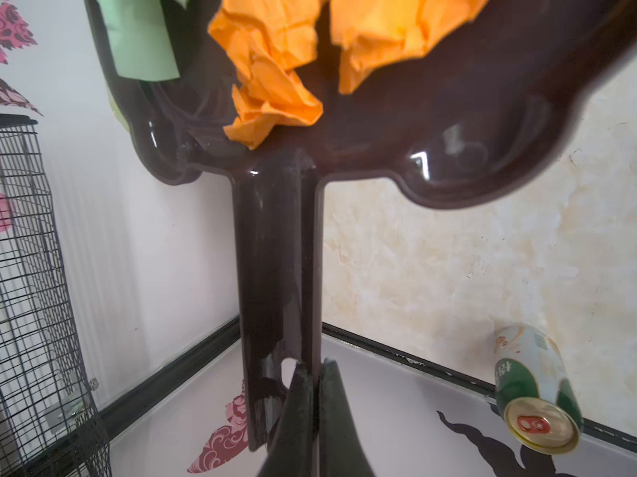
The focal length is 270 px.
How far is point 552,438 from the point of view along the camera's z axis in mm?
256

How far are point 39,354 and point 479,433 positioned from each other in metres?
0.587

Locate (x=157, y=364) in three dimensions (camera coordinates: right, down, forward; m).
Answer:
(-0.277, 0.202, 0.459)

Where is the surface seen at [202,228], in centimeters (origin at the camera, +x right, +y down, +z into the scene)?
(-21.9, -1.9, 49.9)

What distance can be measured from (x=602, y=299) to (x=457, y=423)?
0.805ft

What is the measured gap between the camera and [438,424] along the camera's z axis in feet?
1.349

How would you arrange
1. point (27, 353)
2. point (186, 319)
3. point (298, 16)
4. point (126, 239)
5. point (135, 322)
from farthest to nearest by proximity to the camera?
point (186, 319)
point (135, 322)
point (126, 239)
point (27, 353)
point (298, 16)

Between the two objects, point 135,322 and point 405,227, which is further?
point 135,322

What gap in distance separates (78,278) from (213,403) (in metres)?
0.265

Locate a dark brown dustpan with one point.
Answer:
(277,269)

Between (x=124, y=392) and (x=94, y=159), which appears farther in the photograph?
(x=124, y=392)

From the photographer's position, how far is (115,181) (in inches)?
14.66

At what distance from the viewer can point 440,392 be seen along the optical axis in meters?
0.454

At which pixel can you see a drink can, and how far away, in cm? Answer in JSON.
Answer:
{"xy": [534, 388], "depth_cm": 26.1}

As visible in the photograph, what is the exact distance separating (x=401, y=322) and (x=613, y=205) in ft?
0.906

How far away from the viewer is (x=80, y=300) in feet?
1.171

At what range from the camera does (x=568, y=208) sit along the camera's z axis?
29.5 cm

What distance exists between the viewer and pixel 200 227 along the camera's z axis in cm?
49.5

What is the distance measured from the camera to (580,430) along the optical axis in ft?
0.802
